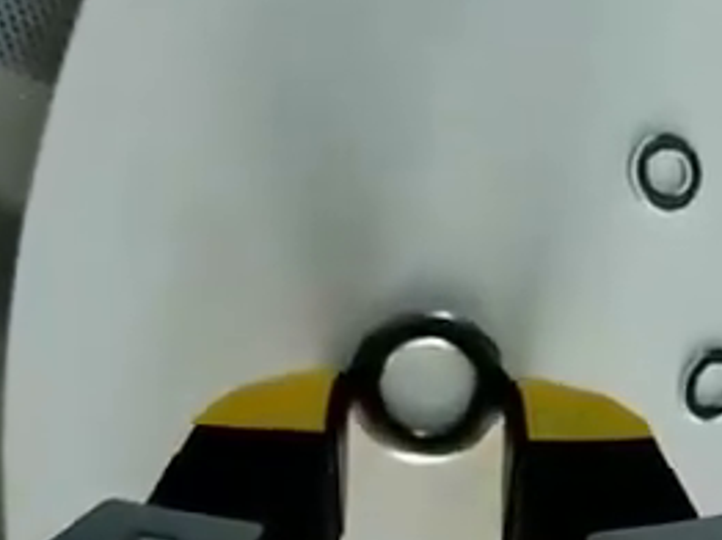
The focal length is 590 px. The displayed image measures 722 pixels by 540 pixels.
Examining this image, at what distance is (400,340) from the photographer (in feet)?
0.421

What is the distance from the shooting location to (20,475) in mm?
139

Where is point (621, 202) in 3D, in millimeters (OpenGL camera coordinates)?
(59, 13, -124)

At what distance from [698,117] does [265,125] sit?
0.341 feet

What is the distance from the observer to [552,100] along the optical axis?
0.124 metres

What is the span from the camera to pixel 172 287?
0.437 feet

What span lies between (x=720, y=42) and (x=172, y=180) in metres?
0.141

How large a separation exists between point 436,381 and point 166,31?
10.5 cm

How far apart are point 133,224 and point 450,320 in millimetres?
77

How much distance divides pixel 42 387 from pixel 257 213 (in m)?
0.077

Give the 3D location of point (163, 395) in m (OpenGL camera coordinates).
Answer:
(-0.047, -0.032, -0.134)

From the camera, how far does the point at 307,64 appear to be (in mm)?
128

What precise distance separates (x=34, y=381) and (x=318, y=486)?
99 mm

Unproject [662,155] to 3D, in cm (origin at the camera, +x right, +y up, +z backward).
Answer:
(7.1, 2.4, -12.3)

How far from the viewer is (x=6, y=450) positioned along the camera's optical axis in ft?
0.457

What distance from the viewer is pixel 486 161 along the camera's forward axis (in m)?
0.126

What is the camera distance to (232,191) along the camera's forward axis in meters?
0.131

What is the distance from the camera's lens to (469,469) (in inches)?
5.08
